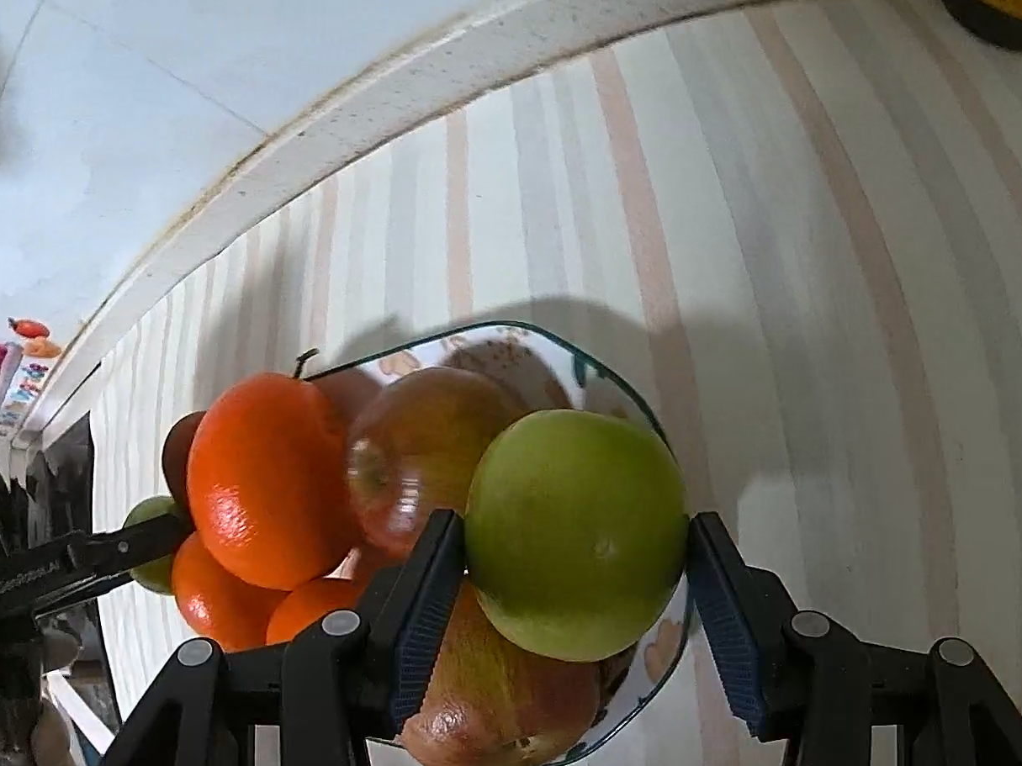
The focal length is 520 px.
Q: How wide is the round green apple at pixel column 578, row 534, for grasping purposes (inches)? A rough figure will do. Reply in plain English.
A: 2 inches, roughly.
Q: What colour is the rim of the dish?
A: The rim is dark green.
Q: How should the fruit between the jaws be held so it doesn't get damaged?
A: Grip it gently but firmly on both sides so it neither bruises nor slips.
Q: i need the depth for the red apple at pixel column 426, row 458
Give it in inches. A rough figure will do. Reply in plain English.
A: 5 inches.
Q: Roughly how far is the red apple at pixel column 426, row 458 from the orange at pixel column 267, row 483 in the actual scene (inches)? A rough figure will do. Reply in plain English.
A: My estimate is 3 inches.
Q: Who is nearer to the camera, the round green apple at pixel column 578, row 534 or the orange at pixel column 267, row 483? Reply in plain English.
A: The closer one is the round green apple.
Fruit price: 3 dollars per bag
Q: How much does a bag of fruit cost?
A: A bag of fruit costs 3 dollars.
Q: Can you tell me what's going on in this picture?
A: A black robotic gripper is holding a round green fruit above a patterned dish of other fruit on a striped surface.
